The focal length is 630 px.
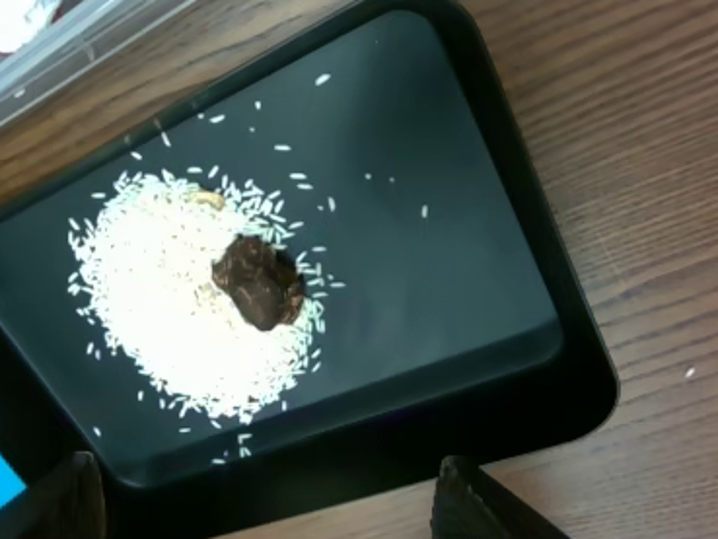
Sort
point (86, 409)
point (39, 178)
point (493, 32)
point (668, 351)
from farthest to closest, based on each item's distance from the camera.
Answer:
point (86, 409)
point (668, 351)
point (39, 178)
point (493, 32)

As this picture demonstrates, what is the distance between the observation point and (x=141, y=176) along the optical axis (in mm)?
262

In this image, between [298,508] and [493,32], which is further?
[298,508]

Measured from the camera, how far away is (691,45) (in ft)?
0.78

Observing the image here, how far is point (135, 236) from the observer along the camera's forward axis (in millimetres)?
274

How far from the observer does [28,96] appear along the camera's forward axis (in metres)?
0.25

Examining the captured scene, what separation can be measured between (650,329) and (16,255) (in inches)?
11.31

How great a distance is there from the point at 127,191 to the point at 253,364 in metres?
0.10

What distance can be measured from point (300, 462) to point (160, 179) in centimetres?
15.5

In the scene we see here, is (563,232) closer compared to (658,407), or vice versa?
(563,232)

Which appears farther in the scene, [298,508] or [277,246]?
[298,508]

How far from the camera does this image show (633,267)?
276 mm

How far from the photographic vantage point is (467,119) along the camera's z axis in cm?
24.9

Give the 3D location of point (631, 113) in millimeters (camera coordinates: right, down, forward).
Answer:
(99, -58, 248)

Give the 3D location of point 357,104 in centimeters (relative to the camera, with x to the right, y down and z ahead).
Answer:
(-0.1, -6.4, 24.7)

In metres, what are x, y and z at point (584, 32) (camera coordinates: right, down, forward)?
(0.079, -0.085, 0.236)

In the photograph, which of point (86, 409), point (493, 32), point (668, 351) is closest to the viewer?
point (493, 32)

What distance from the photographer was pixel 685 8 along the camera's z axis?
0.762ft

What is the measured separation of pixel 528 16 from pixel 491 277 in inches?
4.08

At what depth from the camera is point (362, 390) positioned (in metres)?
0.31

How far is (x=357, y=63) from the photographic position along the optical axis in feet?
0.79

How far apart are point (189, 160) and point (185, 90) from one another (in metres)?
0.03

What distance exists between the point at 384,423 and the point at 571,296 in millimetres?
105
